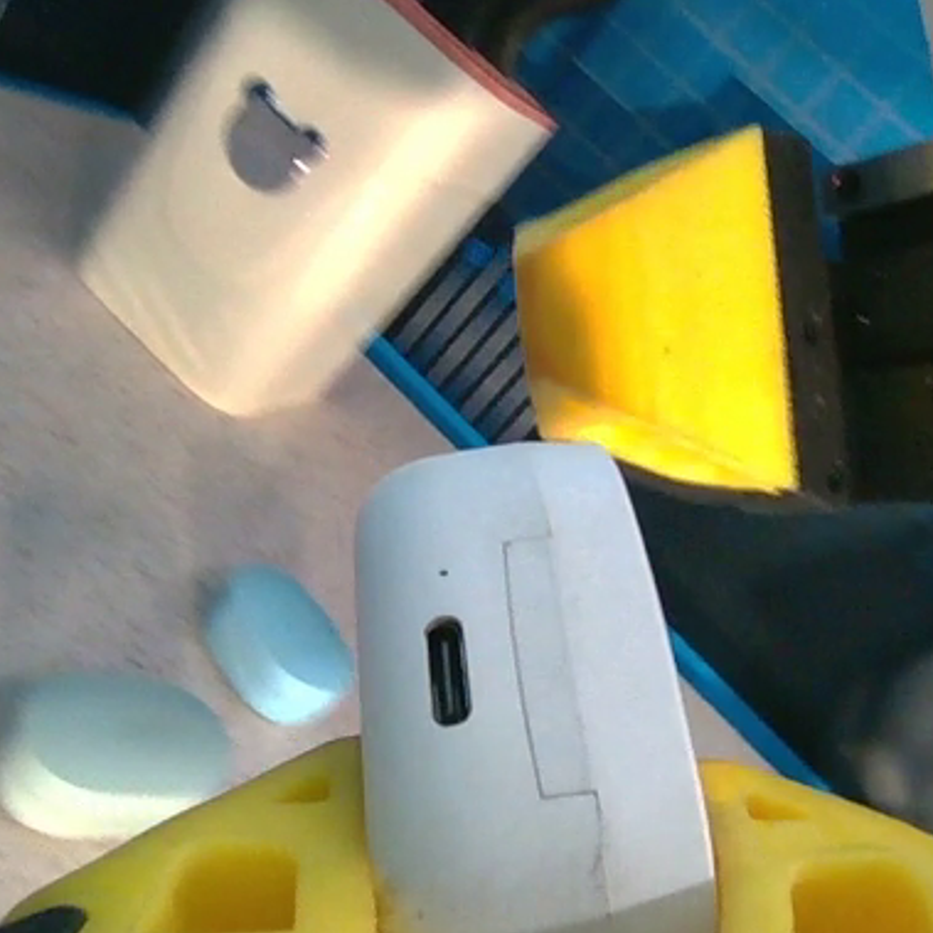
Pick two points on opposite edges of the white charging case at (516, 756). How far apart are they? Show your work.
Physical size ≈ 2.4 cm
Edges: (364, 769), (691, 743)
Apparent size = sqrt((691 - 364)^2 + (769 - 743)^2) = 328 px
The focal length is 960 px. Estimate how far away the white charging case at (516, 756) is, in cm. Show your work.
Depth = focal length * physical size / apparent size = 960 * 2.4 / 328 = 7.0 cm
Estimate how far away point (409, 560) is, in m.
0.079
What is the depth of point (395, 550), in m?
0.080
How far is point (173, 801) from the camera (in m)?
0.253
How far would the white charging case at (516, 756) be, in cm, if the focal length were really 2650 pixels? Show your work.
Depth = focal length * physical size / apparent size = 2650 * 2.4 / 328 = 19.4 cm
